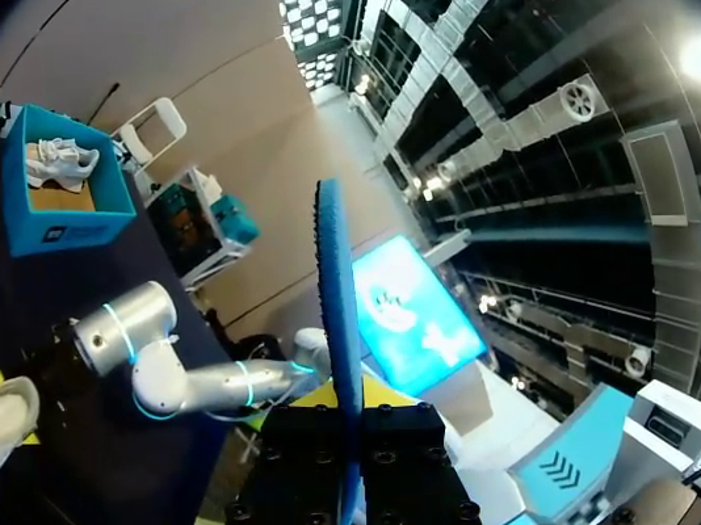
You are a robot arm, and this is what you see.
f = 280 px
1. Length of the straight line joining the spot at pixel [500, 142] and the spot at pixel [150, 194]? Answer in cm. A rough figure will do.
448
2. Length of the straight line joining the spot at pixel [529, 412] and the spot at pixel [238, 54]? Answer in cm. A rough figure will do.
433
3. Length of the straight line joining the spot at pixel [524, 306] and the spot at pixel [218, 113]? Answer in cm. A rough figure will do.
655
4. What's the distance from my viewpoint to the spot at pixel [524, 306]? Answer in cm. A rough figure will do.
538
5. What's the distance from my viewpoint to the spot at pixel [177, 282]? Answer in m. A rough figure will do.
0.86
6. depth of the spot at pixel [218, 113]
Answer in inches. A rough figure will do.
78
